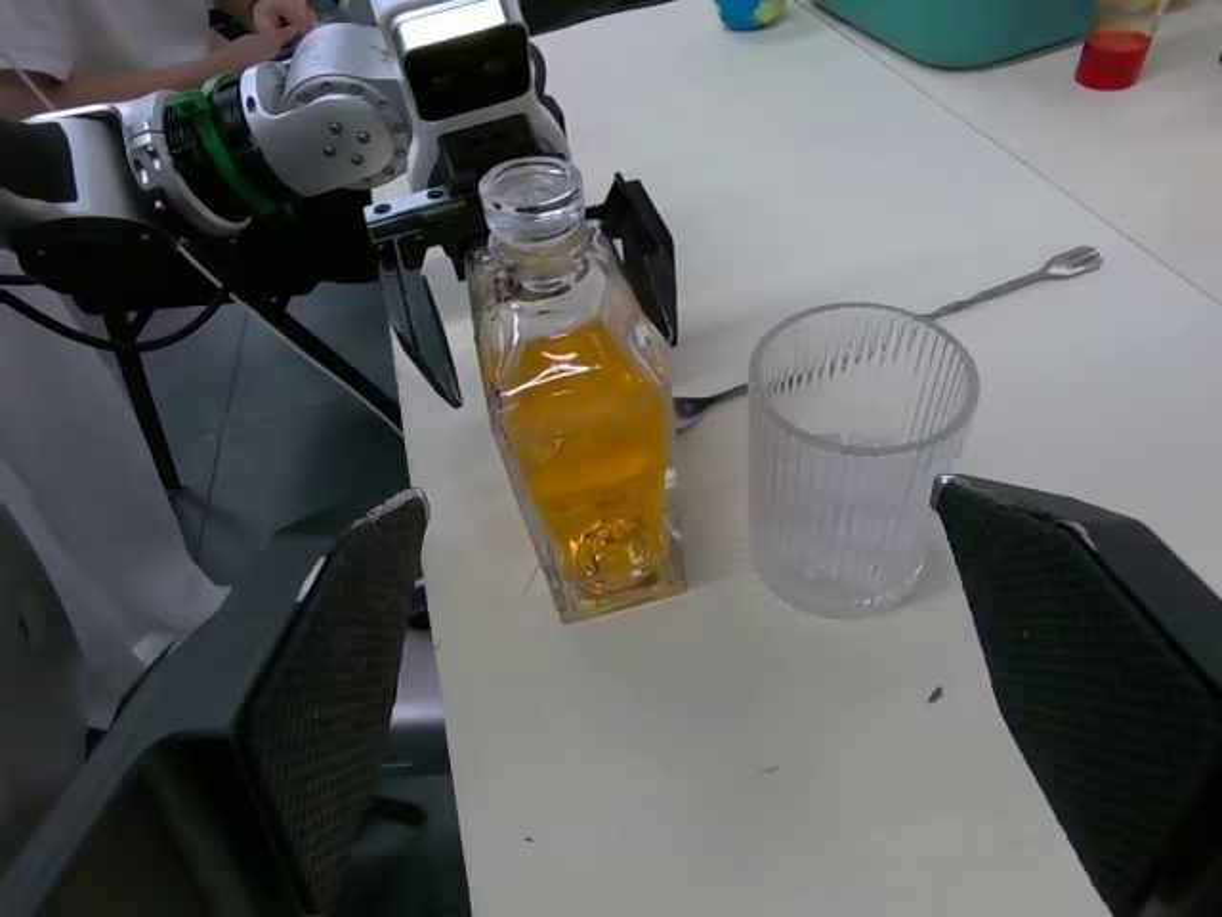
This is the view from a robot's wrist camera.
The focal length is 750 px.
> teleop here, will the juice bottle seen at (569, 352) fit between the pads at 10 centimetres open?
yes
